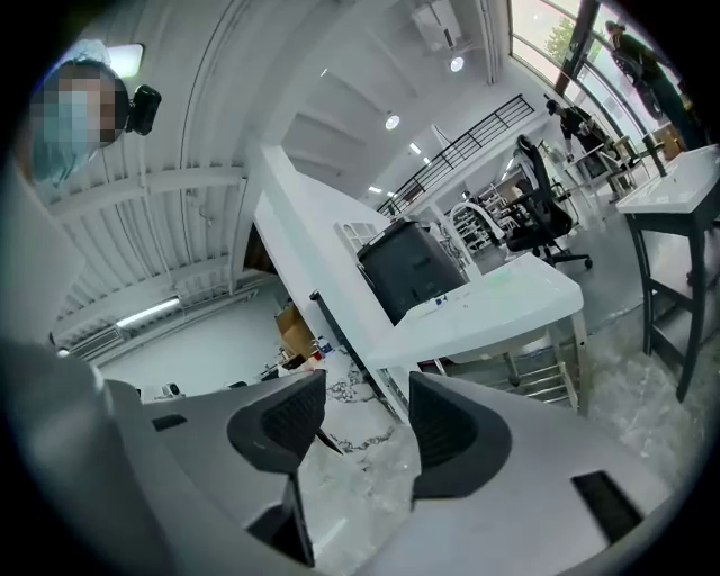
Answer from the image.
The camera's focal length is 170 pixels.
**What's farther from the viewpoint: the surface at (245, 268) or the table at (495, 305)?**
the surface at (245, 268)

**What's farther from the viewpoint: the surface at (327, 209) or the surface at (482, 412)?**
the surface at (327, 209)

**What's farther from the viewpoint: the surface at (443, 305) or the surface at (502, 171)?**
the surface at (502, 171)

**Depth estimate for the surface at (438, 150), please. Round it. Write numbers in words.**
fifteen feet

**Tell me how far into the scene the surface at (458, 145) sits, measured from the camera. Round it. Write numbers in words.**
fourteen feet

